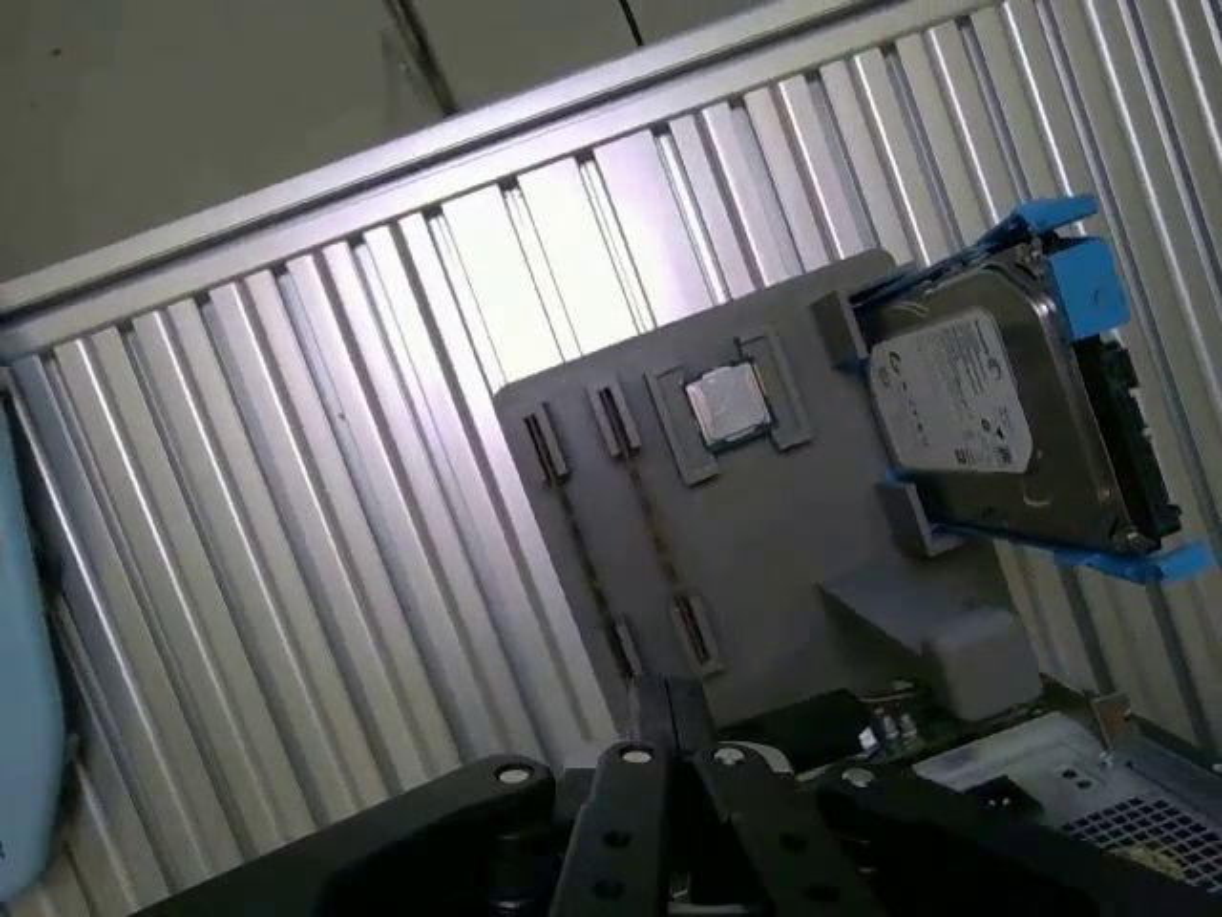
Query: If a scanner read this picture from top to bottom, which of the grey parts fixture at 802,556 or the processor at 724,404 would get scanned last?
A: the processor
B: the grey parts fixture
Result: B: the grey parts fixture
Query: If you crop this photo from the top edge downward, is the processor at 724,404 the last of the two to be cut away, compared with the grey parts fixture at 802,556?
A: yes
B: no
Result: B: no
Query: Imagine showing someone this image flipped left-to-right; which object would they see farther left, the blue-framed hard drive at 976,411 or the processor at 724,404?
A: the blue-framed hard drive
B: the processor
Result: A: the blue-framed hard drive
Query: Would moving the blue-framed hard drive at 976,411 leftward in the camera view bring it horizontally closer to the processor at 724,404?
A: yes
B: no
Result: A: yes
